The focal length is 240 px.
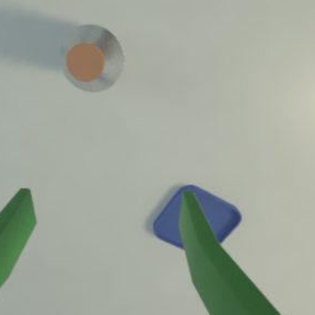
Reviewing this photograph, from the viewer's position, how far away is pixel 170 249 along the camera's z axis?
46.9 cm

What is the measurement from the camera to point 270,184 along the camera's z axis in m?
0.428

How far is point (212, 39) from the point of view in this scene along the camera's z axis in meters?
0.315

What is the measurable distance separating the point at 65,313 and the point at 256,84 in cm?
58.2

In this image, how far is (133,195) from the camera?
0.406 meters

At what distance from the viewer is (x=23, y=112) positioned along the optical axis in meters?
0.321

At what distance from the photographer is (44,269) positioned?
1.499ft

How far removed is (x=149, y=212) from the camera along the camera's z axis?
1.396 feet

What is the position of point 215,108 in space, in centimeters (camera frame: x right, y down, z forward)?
(8.3, -7.2, 35.8)

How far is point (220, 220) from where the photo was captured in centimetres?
44.6

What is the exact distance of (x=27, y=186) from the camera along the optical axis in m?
0.374

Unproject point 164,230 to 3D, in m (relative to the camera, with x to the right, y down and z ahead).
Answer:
(0.010, 0.129, 0.442)

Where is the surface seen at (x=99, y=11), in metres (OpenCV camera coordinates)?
(-0.074, -0.183, 0.281)
